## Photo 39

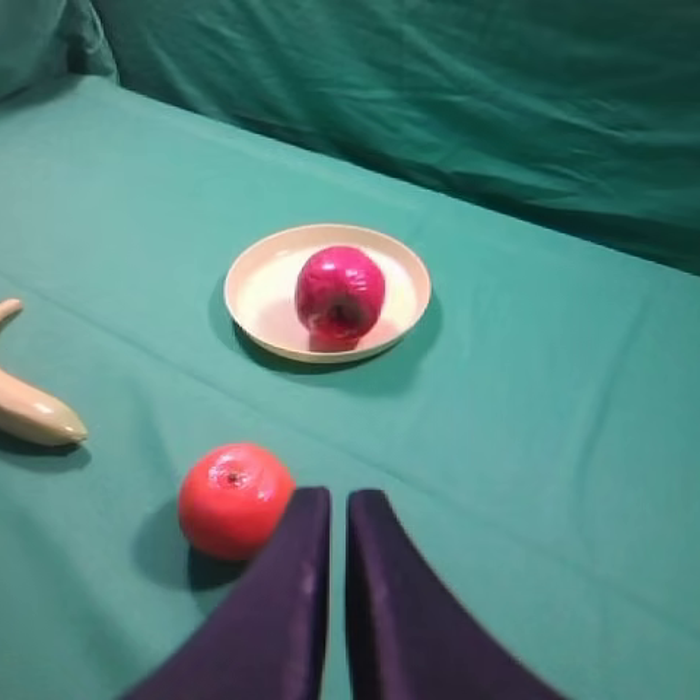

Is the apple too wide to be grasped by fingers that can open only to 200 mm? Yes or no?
no
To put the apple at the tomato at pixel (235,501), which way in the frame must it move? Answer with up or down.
down
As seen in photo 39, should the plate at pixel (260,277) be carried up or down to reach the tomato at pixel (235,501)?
down
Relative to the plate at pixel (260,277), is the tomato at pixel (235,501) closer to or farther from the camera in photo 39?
closer
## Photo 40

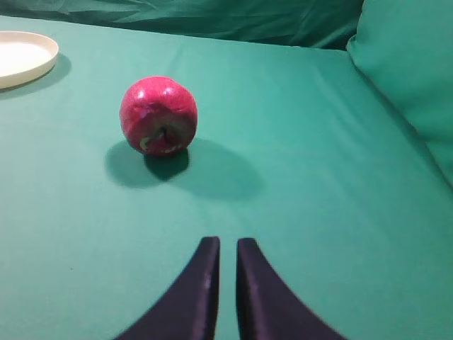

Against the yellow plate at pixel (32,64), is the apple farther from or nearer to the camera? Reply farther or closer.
closer
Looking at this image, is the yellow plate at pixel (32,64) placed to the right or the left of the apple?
left
